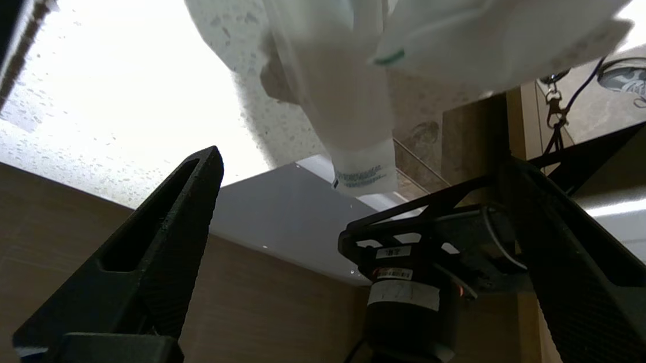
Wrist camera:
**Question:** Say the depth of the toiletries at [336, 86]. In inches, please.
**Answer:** 5.6 inches

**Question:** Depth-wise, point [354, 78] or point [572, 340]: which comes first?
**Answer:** Point [572, 340]

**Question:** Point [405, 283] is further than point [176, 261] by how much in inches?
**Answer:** 10.0 inches

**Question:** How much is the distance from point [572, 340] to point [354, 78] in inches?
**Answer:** 4.1 inches

